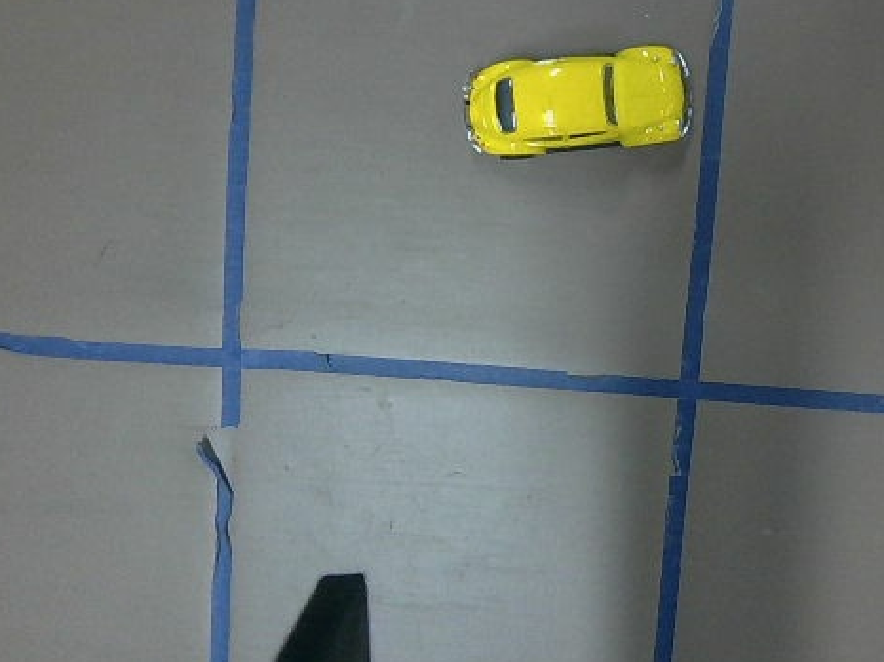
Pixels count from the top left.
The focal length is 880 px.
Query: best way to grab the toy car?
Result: Grip gently across its sides, then lift straight up
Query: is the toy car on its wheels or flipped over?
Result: Upright, on its wheels
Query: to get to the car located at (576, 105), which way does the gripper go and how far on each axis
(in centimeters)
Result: left by 0.6 centimetres, then up by 11.3 centimetres, then forward by 27.5 centimetres
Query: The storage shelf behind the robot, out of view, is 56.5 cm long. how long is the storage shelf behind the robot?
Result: 56.5 cm
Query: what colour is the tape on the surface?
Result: Blue
